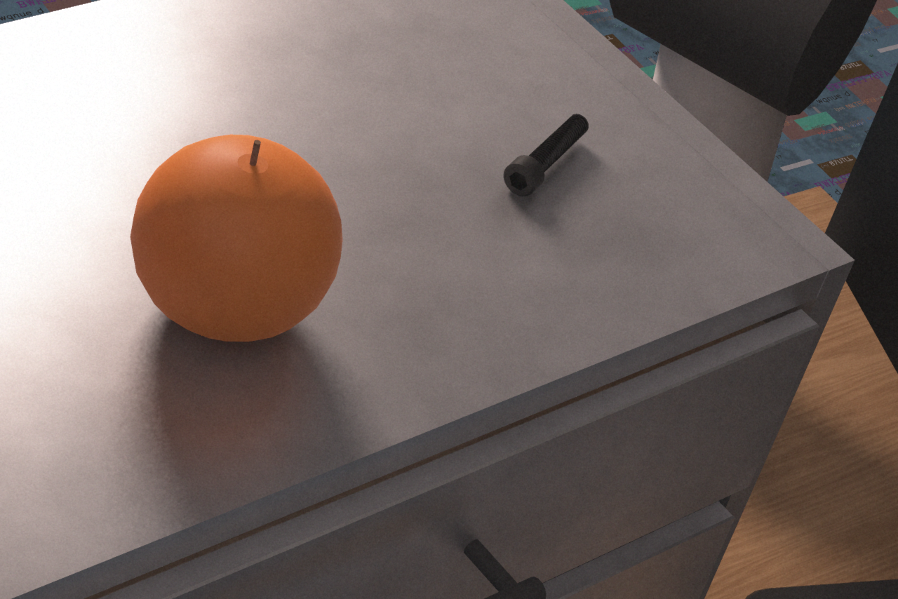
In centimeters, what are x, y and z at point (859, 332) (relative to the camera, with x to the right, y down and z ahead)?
(28.0, 2.2, 159.7)

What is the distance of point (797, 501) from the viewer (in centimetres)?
145.8

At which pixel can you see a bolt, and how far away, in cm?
[543, 157], 99.6 cm

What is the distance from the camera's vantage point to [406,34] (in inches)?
41.81

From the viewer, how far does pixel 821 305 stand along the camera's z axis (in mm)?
1018

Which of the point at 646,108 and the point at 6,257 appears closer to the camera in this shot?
the point at 6,257

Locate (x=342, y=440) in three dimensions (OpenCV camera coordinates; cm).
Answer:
(-3.9, 5.2, 86.0)

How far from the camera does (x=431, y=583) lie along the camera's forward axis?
3.050ft

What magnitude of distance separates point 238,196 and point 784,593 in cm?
64.3

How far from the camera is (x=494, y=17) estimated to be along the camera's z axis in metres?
1.09

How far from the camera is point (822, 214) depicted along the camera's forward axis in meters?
1.69

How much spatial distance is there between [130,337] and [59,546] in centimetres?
10.9

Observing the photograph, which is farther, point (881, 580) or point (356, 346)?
point (881, 580)

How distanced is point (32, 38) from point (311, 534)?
28.0cm

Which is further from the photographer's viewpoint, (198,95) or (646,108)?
(646,108)

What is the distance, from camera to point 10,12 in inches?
126.56

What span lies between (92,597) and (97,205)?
0.515ft

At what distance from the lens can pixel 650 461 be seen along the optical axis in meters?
0.98
